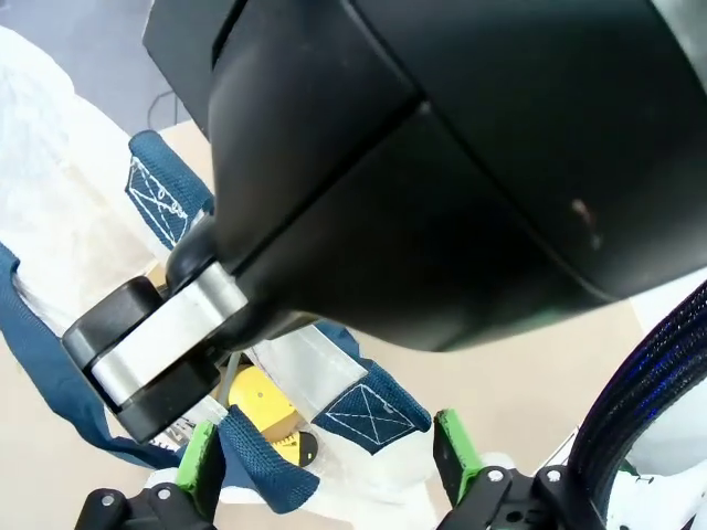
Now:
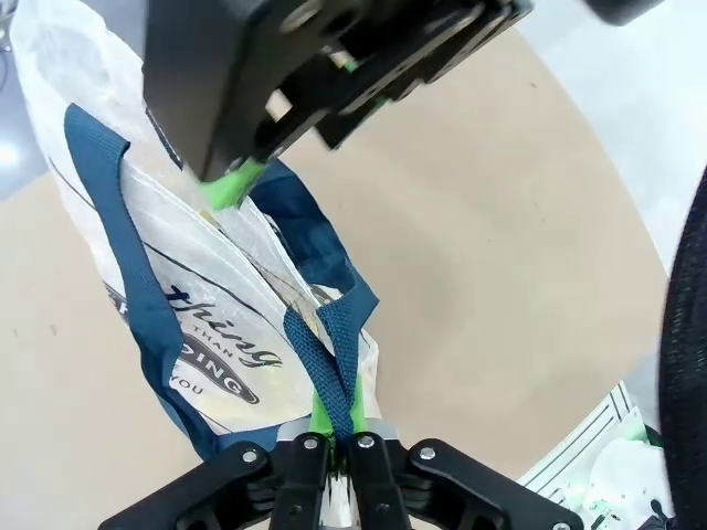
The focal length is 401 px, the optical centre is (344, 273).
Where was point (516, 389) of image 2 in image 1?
[491, 413]
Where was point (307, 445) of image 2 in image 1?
on the gripper
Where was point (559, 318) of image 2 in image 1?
[537, 344]
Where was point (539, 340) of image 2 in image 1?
[516, 366]
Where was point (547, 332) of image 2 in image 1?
[524, 358]
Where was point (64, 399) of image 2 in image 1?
[38, 411]
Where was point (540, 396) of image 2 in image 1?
[514, 420]
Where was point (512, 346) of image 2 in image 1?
[489, 371]
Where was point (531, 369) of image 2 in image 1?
[507, 394]
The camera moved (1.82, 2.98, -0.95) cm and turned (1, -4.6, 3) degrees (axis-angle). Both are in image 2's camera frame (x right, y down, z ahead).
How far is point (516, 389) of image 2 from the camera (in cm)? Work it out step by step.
Match in image 1: (491, 413)
Lens distortion: too large to triangulate
Depth ≈ 44.4 cm
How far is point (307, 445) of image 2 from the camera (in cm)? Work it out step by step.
Match in image 1: it moves with the camera, so can't triangulate
Depth ≈ 10.4 cm
